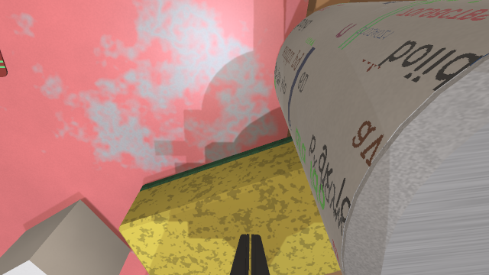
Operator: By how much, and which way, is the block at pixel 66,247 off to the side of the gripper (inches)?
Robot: left: 3.9 inches
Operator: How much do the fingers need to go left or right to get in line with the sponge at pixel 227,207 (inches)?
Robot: left: 0.4 inches
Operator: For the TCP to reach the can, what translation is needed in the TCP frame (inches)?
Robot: right: 0.7 inches, up: 3.2 inches, back: 2.7 inches
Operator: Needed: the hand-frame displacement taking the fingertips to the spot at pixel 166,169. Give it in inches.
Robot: left: 2.0 inches, up: 0.3 inches, forward: 1.8 inches
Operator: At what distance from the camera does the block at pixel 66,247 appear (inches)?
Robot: 6.3 inches
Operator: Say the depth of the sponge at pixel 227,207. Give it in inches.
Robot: 5.5 inches
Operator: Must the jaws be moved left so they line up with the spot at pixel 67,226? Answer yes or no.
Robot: yes
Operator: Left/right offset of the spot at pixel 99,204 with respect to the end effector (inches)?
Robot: left: 3.7 inches
